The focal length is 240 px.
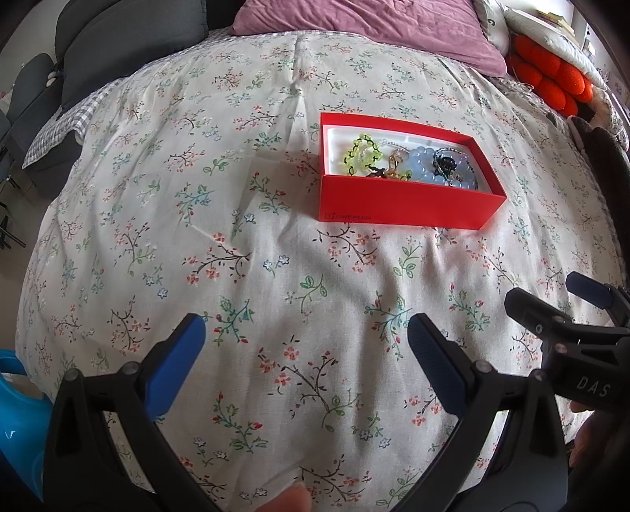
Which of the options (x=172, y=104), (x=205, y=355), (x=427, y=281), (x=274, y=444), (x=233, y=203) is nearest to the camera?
(x=274, y=444)

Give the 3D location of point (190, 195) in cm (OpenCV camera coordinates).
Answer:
(-11.8, -5.5, 22.7)

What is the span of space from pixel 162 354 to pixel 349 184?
0.16 meters

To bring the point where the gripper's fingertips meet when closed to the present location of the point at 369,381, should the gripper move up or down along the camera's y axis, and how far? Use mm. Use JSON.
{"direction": "down", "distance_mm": 61}

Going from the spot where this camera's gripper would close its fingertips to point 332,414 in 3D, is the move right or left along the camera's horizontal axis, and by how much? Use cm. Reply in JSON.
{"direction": "right", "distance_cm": 2.0}

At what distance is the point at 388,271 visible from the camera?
0.637 ft

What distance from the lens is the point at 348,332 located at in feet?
0.56

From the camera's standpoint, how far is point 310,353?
0.16m

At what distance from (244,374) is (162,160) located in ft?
0.88

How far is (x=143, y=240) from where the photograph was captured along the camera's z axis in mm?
204

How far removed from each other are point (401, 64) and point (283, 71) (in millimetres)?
221

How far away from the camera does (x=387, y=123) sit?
212mm

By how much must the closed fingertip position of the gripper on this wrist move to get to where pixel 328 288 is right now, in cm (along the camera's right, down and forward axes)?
(1.9, -0.3, 5.8)

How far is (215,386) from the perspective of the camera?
147 mm

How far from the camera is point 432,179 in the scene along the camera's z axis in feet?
0.62

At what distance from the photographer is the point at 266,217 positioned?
0.21 meters

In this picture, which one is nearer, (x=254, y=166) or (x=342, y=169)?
(x=342, y=169)

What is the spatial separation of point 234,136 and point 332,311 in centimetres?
23.2

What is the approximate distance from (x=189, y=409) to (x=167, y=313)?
0.08 m

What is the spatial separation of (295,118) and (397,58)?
0.28m

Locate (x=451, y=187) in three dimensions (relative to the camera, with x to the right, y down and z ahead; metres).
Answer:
(0.118, -0.048, 0.165)

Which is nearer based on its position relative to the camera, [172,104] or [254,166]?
[254,166]

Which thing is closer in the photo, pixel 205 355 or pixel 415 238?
pixel 205 355

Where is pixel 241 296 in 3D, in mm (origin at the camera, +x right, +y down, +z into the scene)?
(-49, 38, 182)

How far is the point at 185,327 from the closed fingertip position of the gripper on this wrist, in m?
0.07

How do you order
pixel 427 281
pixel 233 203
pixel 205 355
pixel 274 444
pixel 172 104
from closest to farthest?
pixel 274 444 → pixel 205 355 → pixel 427 281 → pixel 233 203 → pixel 172 104

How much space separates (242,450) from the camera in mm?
124
